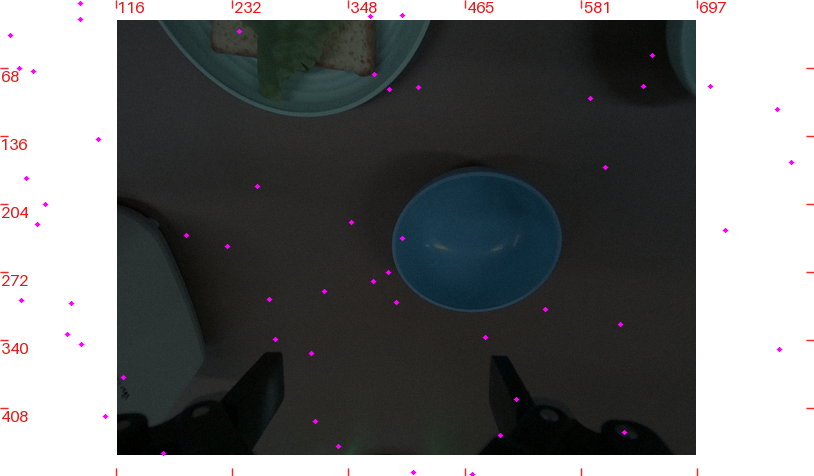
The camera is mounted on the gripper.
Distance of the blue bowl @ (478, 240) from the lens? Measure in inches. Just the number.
13.1

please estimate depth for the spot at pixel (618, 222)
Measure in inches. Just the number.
12.6

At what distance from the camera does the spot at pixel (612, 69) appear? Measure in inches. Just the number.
10.0

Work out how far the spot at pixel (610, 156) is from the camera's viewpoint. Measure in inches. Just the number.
11.4

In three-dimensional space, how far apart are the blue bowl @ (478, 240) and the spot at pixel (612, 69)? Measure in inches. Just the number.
6.7

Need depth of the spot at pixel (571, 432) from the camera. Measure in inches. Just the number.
3.9

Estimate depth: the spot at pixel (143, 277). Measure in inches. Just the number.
12.9

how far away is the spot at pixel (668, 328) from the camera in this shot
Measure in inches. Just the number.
15.2

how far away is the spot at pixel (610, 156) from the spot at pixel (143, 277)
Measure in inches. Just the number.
17.1

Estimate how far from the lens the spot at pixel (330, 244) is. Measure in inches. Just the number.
14.2

